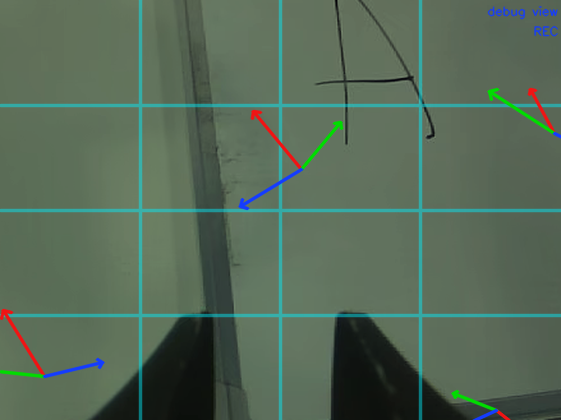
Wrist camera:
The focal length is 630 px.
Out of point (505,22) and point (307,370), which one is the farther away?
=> point (505,22)
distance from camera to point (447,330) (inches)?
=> 14.7 inches
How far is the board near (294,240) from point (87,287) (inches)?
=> 5.0 inches
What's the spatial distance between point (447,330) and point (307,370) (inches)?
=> 3.4 inches
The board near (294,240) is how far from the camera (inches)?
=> 15.1 inches
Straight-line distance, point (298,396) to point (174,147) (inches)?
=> 6.7 inches
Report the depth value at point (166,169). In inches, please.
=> 15.6 inches
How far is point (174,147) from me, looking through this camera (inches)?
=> 15.8 inches
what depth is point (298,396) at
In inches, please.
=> 14.1 inches
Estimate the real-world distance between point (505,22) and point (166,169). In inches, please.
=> 9.9 inches
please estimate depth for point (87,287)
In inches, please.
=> 14.7 inches
